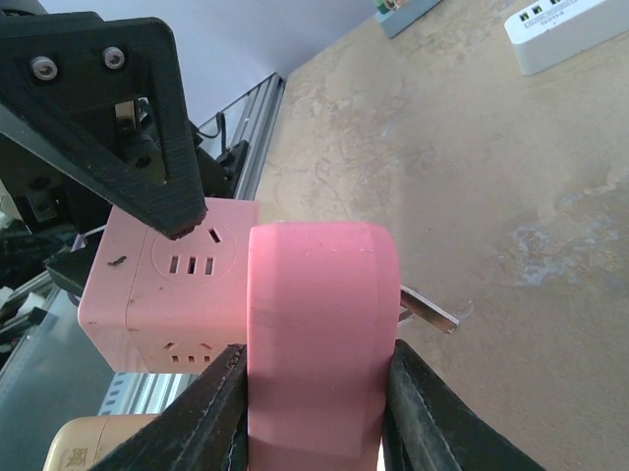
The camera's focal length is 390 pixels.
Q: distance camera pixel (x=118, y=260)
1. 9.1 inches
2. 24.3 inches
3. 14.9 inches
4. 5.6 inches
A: 4
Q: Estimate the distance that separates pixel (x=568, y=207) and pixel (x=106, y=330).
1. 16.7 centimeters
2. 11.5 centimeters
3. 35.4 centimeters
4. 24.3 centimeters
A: 4
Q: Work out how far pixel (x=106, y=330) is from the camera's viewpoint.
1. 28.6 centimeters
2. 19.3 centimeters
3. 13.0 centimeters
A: 3
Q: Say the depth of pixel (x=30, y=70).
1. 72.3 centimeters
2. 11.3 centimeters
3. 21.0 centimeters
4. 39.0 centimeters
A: 2
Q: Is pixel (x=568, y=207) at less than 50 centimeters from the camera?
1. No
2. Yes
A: 2
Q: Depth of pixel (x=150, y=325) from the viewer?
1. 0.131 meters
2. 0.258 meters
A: 1
